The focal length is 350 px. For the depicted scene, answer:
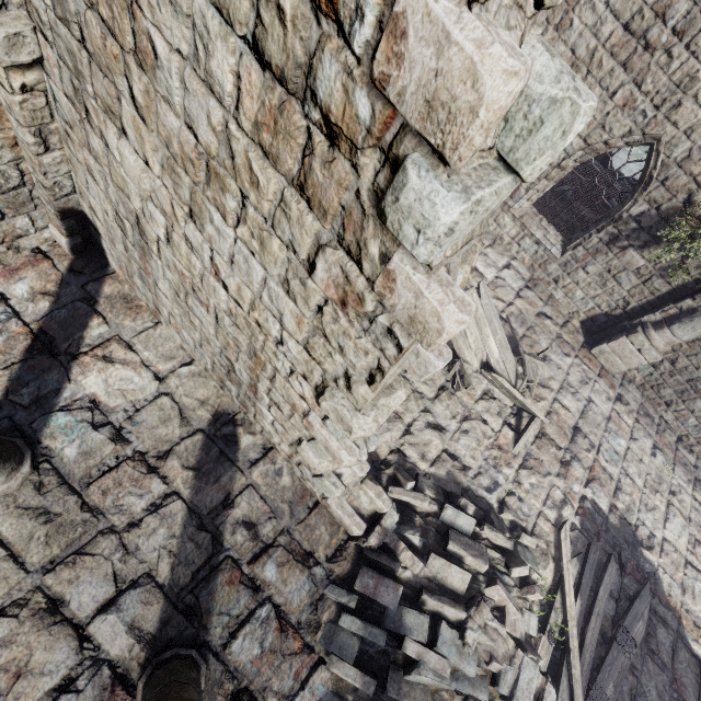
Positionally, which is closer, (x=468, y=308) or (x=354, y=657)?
(x=468, y=308)

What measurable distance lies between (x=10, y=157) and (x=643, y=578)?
13726 mm

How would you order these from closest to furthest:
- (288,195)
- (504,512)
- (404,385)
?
(288,195) → (404,385) → (504,512)

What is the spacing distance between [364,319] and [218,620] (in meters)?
4.87

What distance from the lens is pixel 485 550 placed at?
601 centimetres

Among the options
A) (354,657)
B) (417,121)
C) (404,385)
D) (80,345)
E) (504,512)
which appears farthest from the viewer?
(504,512)

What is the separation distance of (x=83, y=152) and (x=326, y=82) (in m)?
3.96

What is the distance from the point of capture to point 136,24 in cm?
235

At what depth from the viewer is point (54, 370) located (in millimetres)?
5082

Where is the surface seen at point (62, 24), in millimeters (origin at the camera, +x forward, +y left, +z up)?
(2947, 2418, 2740)

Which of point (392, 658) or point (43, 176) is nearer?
point (43, 176)

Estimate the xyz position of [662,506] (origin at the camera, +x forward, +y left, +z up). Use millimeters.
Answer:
(9211, -8189, -4102)

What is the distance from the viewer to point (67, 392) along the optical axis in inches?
199

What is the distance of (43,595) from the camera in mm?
4168

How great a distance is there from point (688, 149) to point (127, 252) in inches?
438

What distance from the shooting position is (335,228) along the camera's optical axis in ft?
6.98

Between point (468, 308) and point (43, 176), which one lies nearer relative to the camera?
point (468, 308)

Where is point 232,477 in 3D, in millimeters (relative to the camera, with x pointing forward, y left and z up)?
(5477, 1840, -1977)

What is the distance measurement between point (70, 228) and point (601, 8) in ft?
36.2

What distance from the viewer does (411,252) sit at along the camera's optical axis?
1.76m

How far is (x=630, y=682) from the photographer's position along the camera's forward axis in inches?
266

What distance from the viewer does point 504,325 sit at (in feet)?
31.4

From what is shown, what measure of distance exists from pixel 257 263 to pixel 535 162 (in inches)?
80.7
